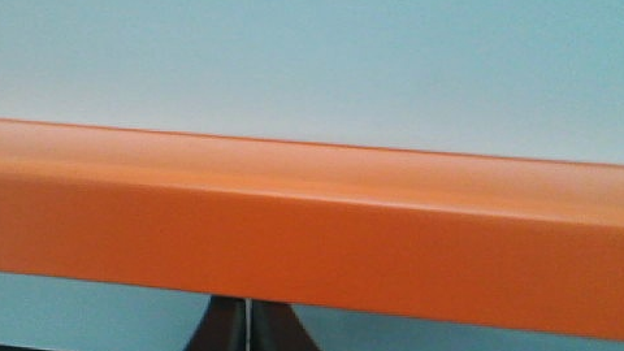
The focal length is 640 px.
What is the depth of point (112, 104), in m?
0.13
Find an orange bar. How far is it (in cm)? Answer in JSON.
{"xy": [475, 239], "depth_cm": 10.4}
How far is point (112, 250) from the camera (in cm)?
11.3
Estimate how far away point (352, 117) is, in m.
0.12
